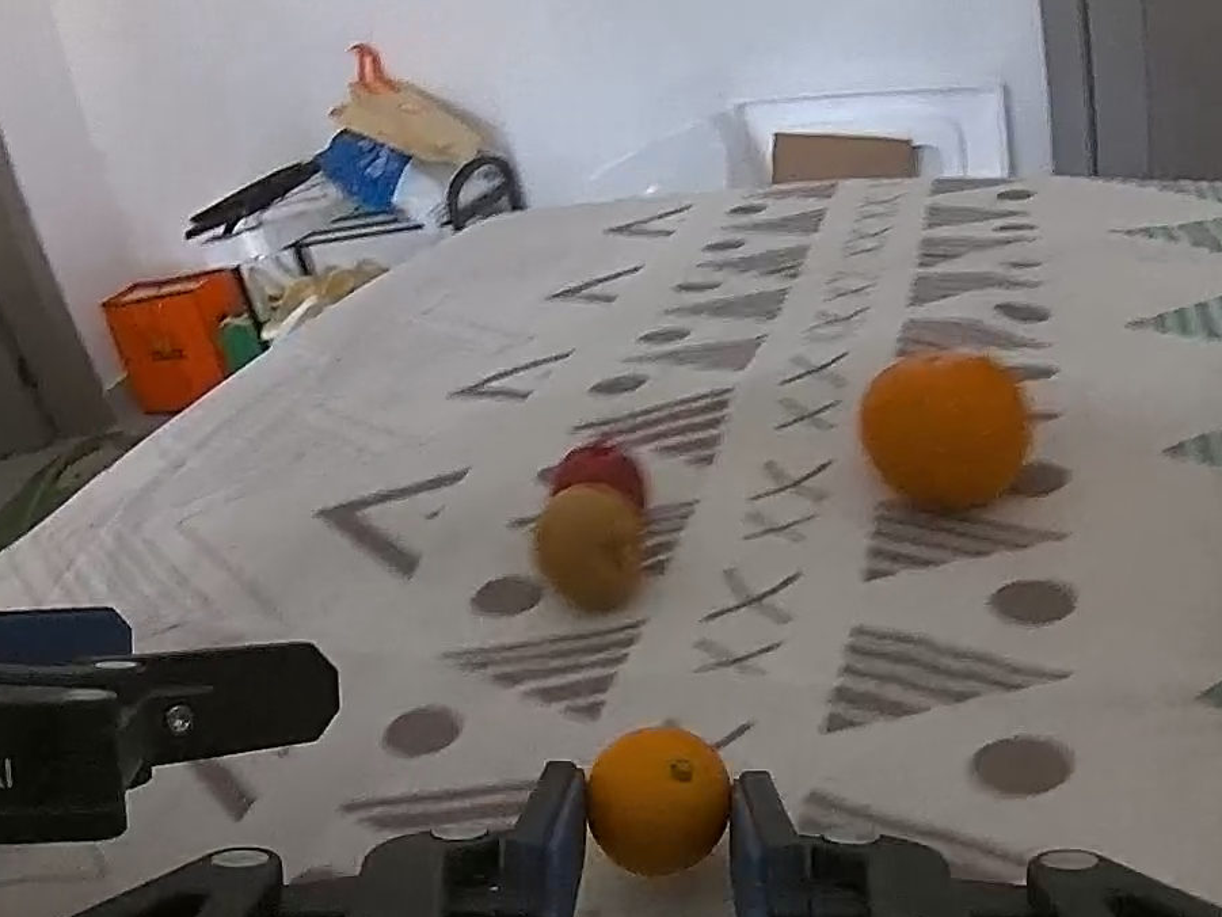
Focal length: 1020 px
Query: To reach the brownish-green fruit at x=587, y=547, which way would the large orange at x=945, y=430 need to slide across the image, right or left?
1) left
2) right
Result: 1
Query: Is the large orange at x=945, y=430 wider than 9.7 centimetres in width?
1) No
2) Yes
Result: 1
